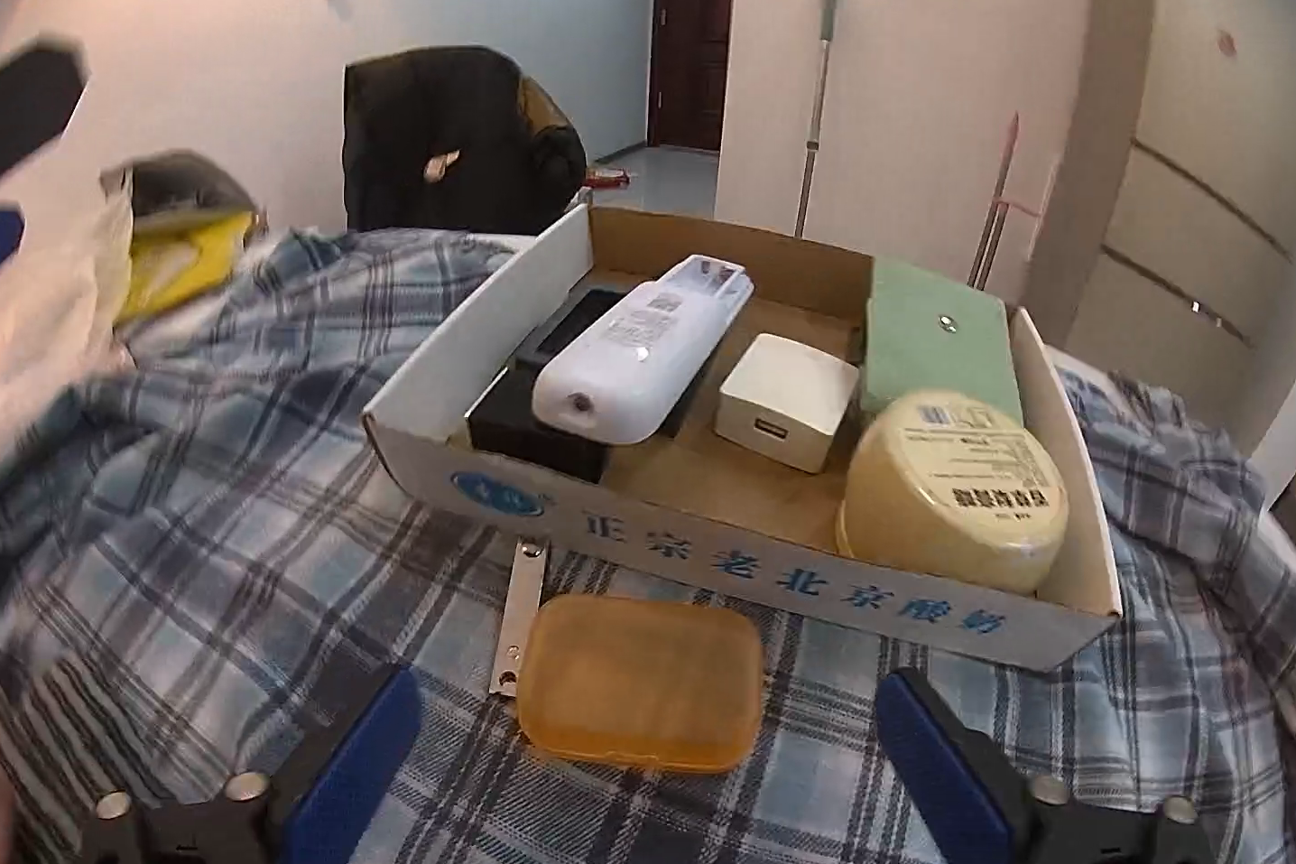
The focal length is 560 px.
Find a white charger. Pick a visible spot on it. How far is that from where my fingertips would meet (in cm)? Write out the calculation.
Where the fingertips would meet: at (647, 663), depth ≈ 12.9 cm
White charger: at (788, 394), depth ≈ 19.2 cm
Ahead = object depth − fingertip depth = 19.2 − 12.9 = 6.3 cm
Right of the fingertips ≈ 5.1 cm
Down from the fingertips ≈ -7.8 cm
Straight-line distance = √(ahead² + right² + down²) = √(6.3² + 5.1² + (-7.8)²) = 11.2 cm
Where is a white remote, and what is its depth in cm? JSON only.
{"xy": [612, 386], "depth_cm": 15.3}
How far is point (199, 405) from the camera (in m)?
0.190
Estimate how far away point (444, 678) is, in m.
0.143
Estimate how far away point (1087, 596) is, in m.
0.129
